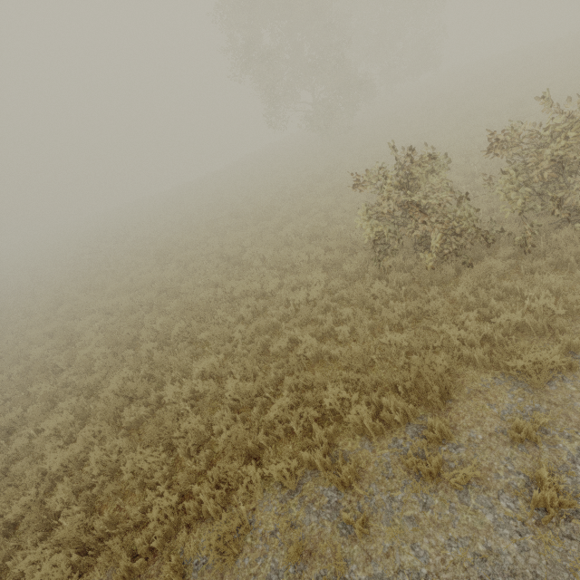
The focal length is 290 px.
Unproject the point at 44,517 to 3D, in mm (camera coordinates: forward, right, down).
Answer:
(5164, -4365, 4059)

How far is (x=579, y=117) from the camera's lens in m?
5.48

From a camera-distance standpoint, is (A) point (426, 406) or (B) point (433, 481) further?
(A) point (426, 406)

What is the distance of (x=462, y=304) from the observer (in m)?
5.97

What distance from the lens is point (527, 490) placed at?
3373 millimetres

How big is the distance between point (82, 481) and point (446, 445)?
23.1ft

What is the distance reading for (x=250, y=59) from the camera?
2089cm

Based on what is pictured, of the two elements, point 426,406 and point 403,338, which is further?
point 403,338

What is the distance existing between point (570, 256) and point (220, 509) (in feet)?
26.3

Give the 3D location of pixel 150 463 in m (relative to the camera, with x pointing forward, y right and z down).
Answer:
(5.79, -2.78, 3.47)

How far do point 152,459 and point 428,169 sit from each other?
8.16m

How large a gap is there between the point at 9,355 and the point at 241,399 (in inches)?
484

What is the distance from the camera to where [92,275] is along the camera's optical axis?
1667cm

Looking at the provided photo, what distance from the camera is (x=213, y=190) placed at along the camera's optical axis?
28.0 meters

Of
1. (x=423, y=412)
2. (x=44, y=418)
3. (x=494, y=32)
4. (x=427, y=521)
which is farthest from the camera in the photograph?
(x=494, y=32)

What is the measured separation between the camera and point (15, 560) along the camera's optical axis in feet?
15.7

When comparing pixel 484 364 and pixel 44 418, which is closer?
pixel 484 364

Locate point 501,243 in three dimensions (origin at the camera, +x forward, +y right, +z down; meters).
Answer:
(7.00, 5.11, -1.13)

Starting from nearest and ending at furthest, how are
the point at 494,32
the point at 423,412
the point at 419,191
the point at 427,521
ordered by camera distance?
the point at 427,521 → the point at 423,412 → the point at 419,191 → the point at 494,32

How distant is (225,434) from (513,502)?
4188 mm

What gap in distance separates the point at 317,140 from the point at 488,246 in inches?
987

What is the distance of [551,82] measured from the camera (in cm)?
1534

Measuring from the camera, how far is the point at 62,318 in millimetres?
13867
